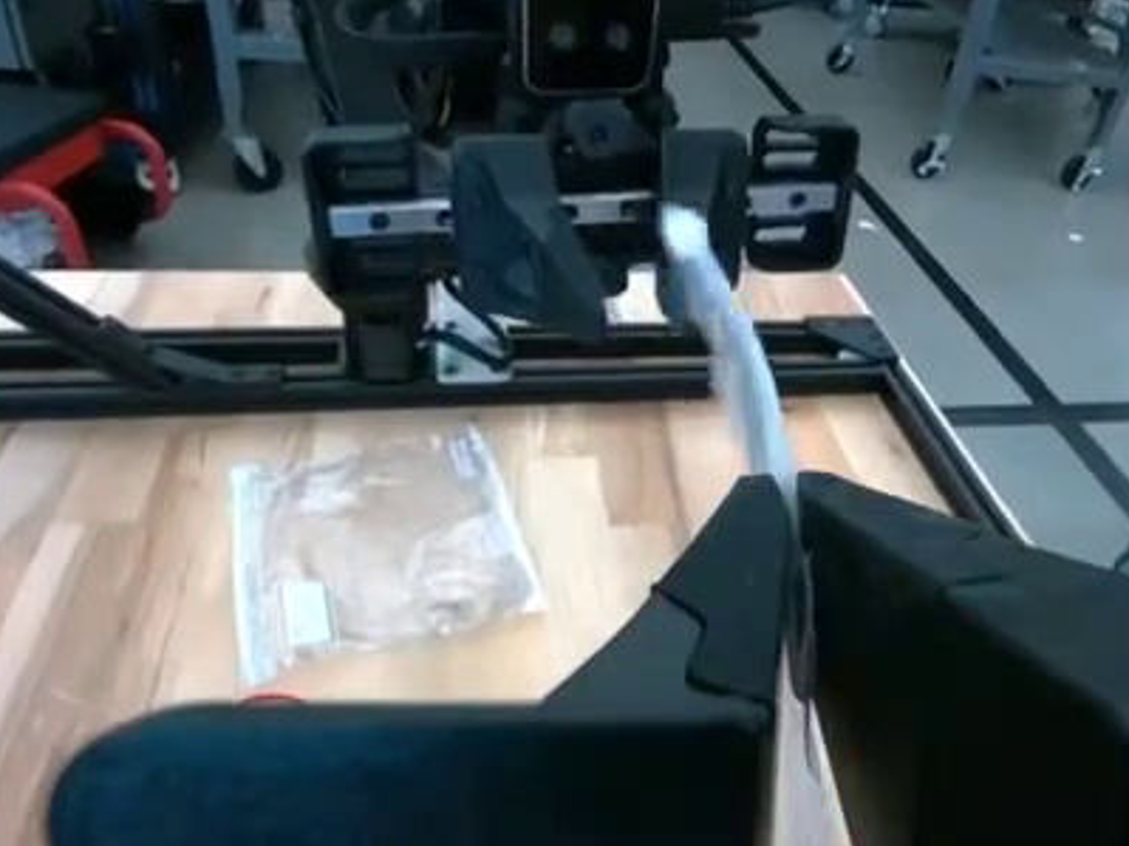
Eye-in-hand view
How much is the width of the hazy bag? Roughly 0.153 m.
